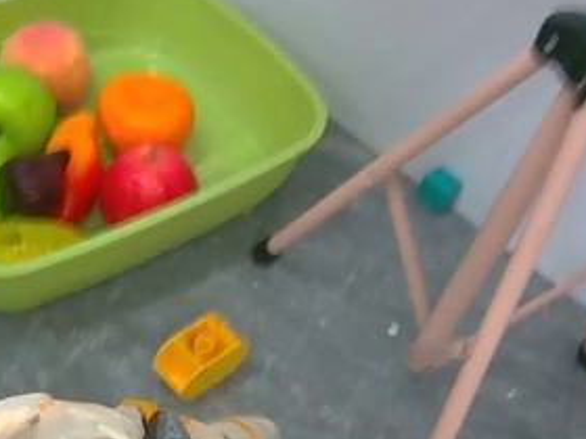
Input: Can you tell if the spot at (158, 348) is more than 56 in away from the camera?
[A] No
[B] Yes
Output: [A] No
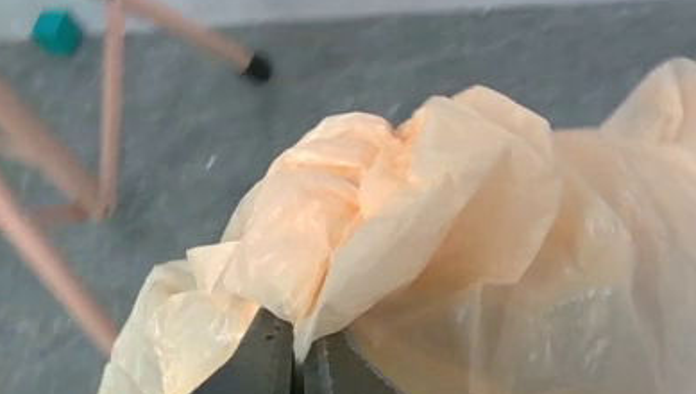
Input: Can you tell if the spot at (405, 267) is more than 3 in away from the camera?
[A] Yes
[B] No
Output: [A] Yes
